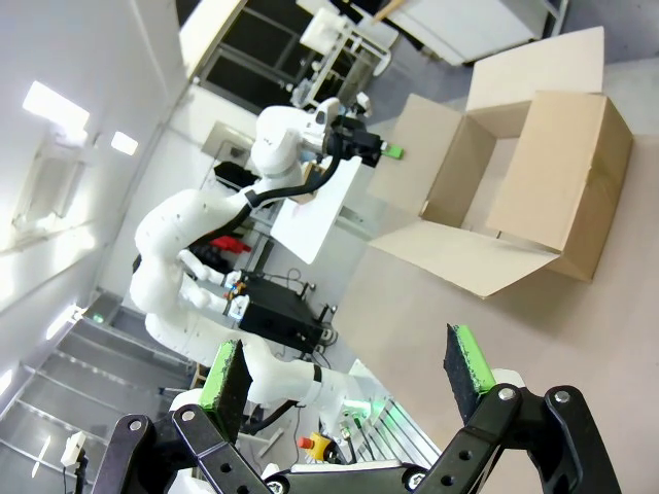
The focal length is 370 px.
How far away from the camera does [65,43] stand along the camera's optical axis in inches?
75.25

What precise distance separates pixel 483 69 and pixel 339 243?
10.387 feet

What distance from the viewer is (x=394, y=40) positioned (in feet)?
14.672

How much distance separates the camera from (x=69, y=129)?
8.362 ft

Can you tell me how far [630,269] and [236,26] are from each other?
5.369m

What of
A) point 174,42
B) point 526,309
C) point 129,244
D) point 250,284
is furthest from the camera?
point 129,244

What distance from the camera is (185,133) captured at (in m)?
5.359

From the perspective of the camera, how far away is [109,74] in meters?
2.869

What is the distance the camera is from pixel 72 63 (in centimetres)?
214.7

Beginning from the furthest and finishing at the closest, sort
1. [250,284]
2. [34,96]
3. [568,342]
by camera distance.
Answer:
1. [250,284]
2. [34,96]
3. [568,342]

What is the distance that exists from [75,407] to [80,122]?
2678mm

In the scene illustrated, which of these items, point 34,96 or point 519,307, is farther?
point 34,96

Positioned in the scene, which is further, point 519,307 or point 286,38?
point 286,38

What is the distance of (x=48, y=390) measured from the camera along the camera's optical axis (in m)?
2.748

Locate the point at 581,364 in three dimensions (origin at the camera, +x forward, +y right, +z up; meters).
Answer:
(0.403, 0.335, -0.146)

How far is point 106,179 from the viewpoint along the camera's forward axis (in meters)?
3.867

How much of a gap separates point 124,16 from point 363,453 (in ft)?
12.189

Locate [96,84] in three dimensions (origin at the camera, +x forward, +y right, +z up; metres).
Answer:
(2.702, -2.109, 1.541)

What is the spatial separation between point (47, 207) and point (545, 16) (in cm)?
416.2

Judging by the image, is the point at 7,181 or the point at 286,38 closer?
the point at 7,181

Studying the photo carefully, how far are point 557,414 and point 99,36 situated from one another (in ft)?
11.587

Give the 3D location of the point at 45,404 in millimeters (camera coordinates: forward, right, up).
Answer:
(2566, -2621, -1396)

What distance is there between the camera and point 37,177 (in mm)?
2275
